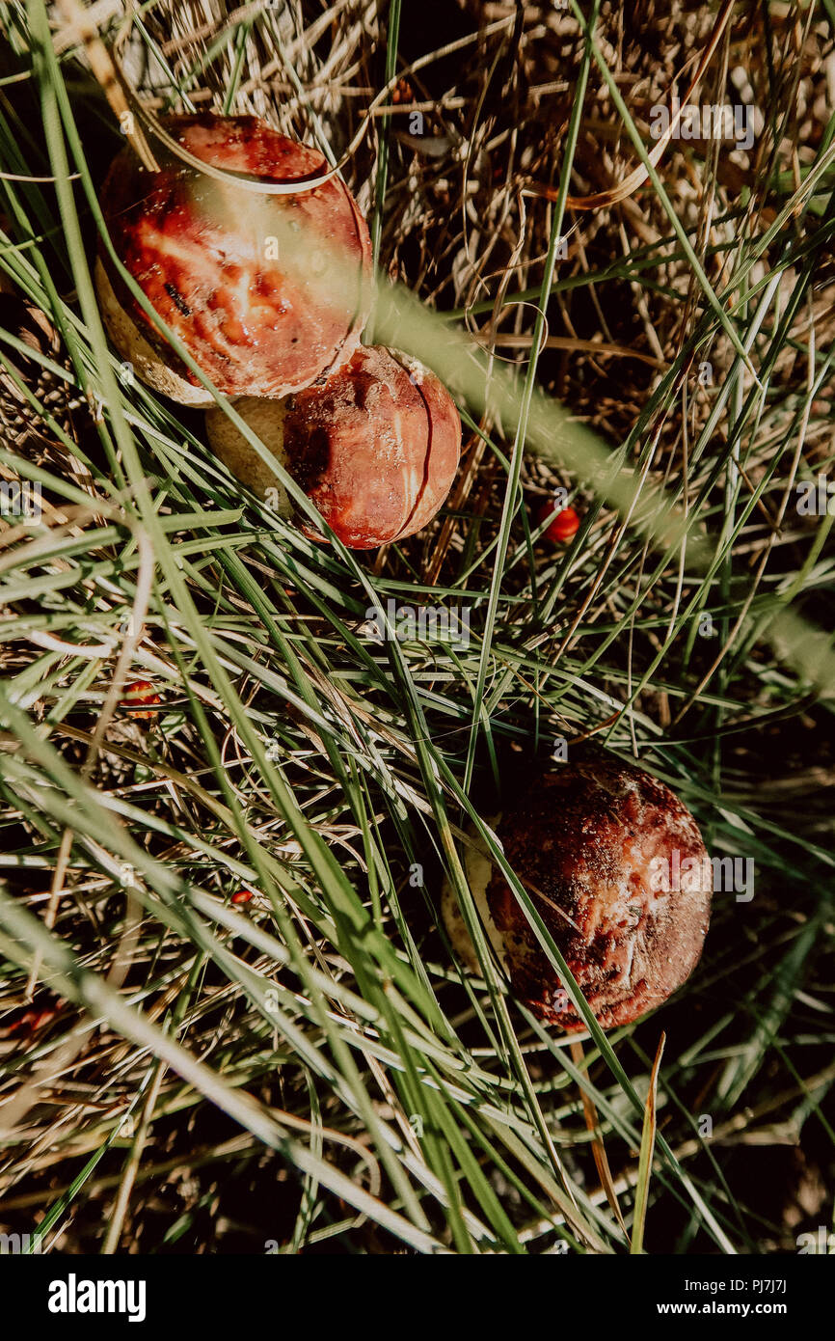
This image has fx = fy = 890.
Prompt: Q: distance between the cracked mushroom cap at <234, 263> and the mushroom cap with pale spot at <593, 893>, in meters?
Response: About 0.145 m

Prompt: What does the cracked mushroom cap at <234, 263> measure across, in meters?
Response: About 0.056 m

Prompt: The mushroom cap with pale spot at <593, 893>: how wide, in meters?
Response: About 0.054 m

